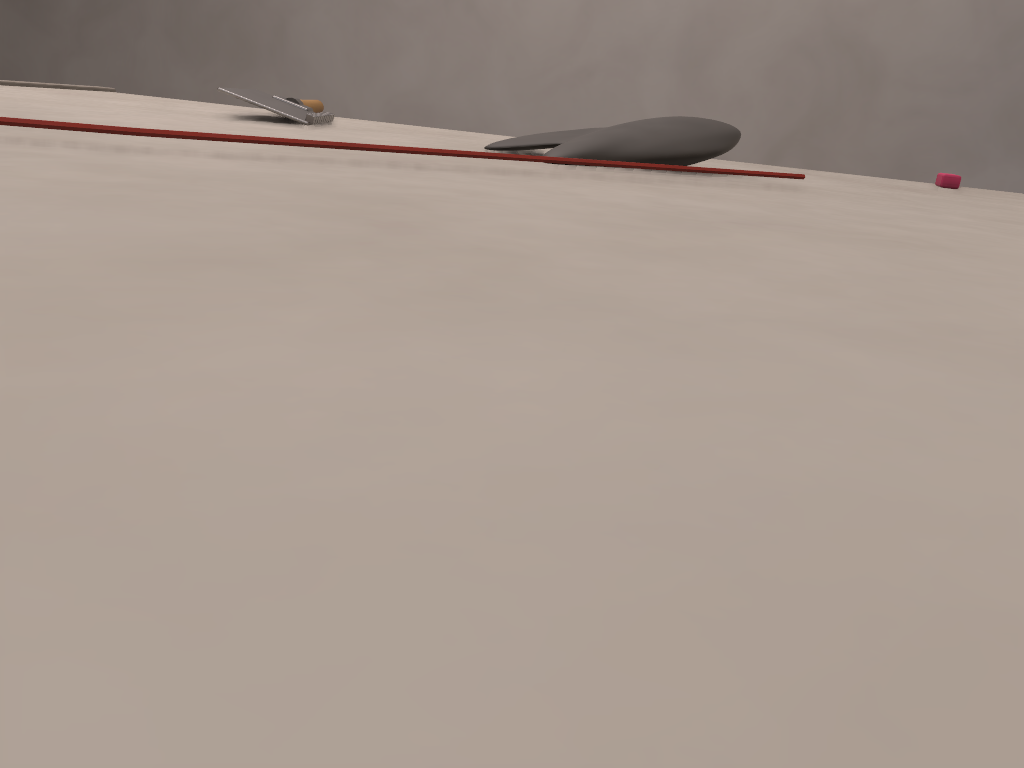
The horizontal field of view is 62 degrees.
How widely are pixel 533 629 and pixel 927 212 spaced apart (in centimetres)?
77.3

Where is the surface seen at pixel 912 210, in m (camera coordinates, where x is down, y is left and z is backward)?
(-0.155, -0.359, -0.756)

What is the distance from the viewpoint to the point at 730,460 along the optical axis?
147 mm

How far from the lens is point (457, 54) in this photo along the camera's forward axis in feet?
11.14

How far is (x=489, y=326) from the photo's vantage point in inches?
8.64

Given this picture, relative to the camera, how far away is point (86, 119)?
2.782ft

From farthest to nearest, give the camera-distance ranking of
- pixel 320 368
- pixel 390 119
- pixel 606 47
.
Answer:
pixel 390 119 > pixel 606 47 > pixel 320 368

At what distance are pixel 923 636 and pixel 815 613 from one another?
1.2cm

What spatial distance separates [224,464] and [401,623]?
4.8 centimetres

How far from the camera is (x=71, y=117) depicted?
85.5 centimetres

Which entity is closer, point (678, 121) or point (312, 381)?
point (312, 381)

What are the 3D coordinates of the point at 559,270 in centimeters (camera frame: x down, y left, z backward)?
(-4.1, -1.7, -30.6)

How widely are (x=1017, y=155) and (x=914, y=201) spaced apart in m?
2.52

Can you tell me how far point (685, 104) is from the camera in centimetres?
319.6

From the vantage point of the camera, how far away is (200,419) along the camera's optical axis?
14.2 cm

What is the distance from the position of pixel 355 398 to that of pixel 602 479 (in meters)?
0.05

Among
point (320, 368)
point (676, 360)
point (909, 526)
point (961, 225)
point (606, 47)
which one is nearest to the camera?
point (909, 526)

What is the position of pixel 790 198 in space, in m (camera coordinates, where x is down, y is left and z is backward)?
(-0.165, -0.248, -0.751)

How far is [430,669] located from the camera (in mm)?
86

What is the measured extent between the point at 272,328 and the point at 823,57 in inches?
128.52

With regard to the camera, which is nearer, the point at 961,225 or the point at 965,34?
the point at 961,225

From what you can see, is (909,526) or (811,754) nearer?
(811,754)

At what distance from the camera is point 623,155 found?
0.92 meters
